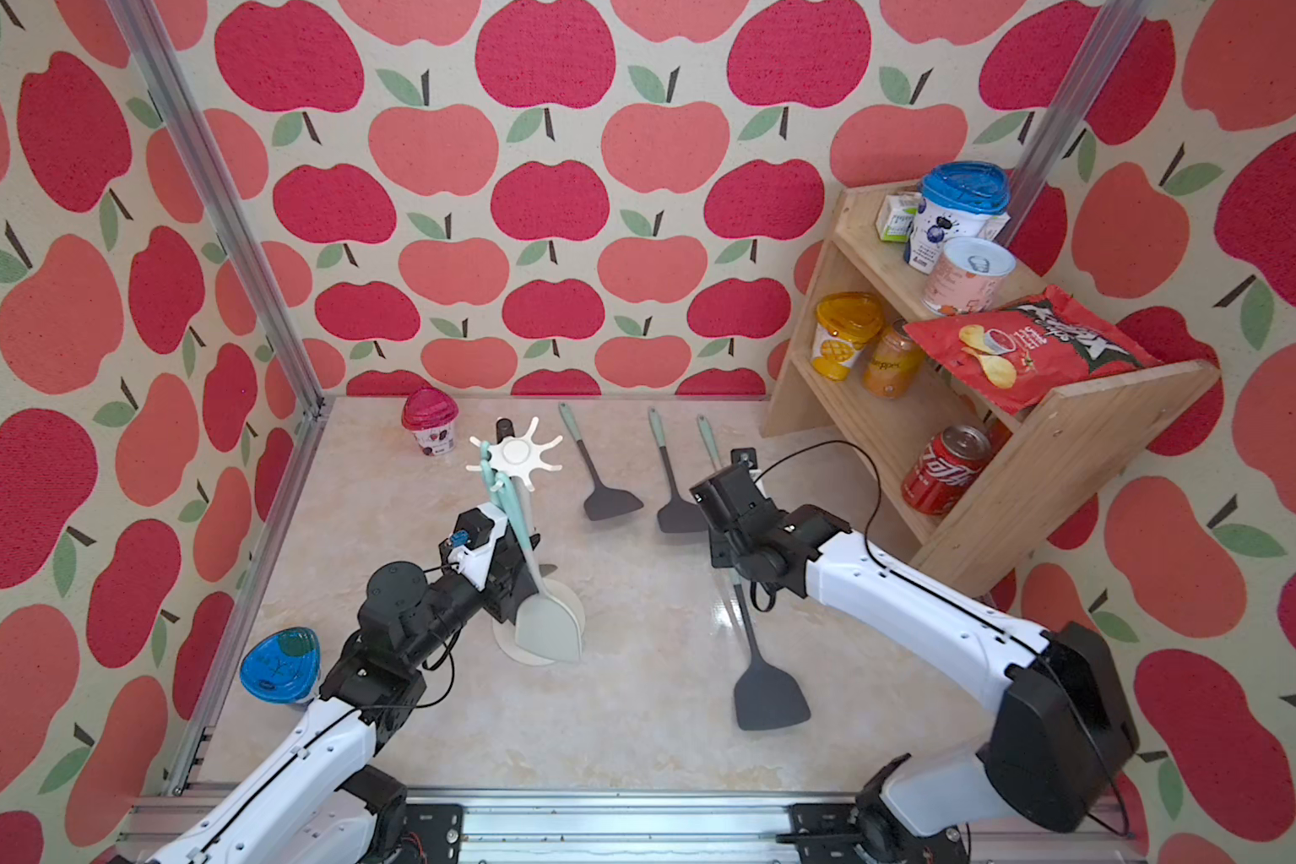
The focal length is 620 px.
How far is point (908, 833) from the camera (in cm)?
63.4
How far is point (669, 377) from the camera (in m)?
1.248
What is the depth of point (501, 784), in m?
0.800
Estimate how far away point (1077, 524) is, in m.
0.805
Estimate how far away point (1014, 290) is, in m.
0.755
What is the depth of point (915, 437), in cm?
89.1
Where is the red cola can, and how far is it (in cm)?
(941, 474), 73.9 cm
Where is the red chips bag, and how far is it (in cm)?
(1009, 359), 63.4 cm
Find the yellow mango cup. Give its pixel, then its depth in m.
(847, 320), 0.909 m
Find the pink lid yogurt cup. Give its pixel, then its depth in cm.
(428, 414), 107.2 cm
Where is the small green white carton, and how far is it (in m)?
(898, 210), 0.797 m
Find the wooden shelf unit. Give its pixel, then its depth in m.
(960, 483), 0.736 m
